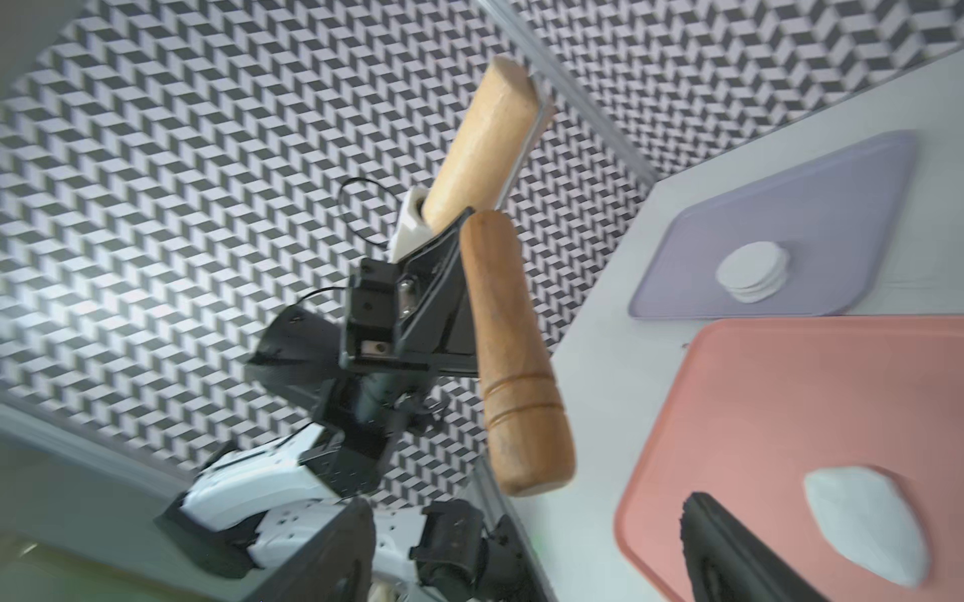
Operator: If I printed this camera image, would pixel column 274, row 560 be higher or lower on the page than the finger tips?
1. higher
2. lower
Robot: 2. lower
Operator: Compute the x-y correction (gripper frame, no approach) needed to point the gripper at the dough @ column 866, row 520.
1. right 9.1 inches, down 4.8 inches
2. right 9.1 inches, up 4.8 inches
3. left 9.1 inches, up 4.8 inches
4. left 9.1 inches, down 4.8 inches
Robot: 1. right 9.1 inches, down 4.8 inches
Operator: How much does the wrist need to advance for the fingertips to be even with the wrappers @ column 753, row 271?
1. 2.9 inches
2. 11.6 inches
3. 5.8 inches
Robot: 2. 11.6 inches
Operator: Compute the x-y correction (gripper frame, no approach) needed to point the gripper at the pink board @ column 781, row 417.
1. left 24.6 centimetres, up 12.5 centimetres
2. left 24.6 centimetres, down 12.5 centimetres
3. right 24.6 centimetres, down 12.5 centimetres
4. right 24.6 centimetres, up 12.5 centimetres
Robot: 3. right 24.6 centimetres, down 12.5 centimetres
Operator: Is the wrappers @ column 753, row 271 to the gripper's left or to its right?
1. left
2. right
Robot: 2. right
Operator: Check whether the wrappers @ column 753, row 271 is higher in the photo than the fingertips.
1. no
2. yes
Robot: 2. yes
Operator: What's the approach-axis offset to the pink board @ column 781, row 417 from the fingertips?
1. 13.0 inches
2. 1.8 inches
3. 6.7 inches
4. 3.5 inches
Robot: 3. 6.7 inches
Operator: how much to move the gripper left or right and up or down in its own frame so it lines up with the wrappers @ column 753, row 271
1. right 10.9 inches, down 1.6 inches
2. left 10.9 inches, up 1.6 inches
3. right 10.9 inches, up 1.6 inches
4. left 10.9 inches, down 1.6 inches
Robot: 1. right 10.9 inches, down 1.6 inches
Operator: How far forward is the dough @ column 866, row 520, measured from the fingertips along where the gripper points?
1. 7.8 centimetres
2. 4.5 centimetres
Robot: 1. 7.8 centimetres
